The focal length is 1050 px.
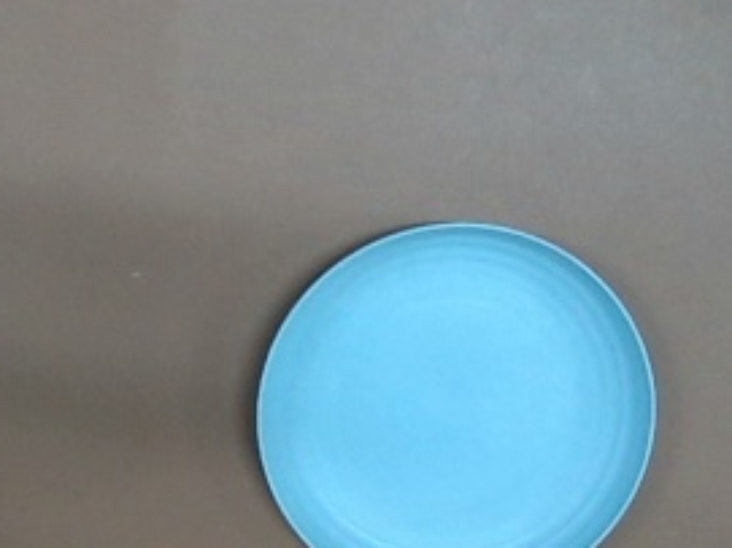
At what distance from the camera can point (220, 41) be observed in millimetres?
520

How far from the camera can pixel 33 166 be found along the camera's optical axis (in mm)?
525

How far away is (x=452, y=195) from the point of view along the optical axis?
534mm

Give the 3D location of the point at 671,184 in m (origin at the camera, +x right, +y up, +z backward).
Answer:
(0.153, 0.044, -0.538)

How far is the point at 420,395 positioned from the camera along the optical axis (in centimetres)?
54.3

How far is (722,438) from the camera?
55.7 centimetres

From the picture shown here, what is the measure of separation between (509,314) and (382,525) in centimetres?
13.0

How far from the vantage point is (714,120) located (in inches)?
21.03

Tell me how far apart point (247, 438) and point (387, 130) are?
0.17m

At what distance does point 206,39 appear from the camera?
52.0cm

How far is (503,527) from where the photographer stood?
553mm

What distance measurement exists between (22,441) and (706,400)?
0.36m

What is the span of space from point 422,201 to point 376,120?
0.05 meters

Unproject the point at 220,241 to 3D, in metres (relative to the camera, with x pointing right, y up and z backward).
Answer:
(-0.075, 0.016, -0.533)

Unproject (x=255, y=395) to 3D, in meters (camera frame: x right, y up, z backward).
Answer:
(-0.058, -0.064, -0.544)

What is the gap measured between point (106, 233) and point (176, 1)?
119mm

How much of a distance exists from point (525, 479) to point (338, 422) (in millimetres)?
104

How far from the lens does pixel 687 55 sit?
529mm
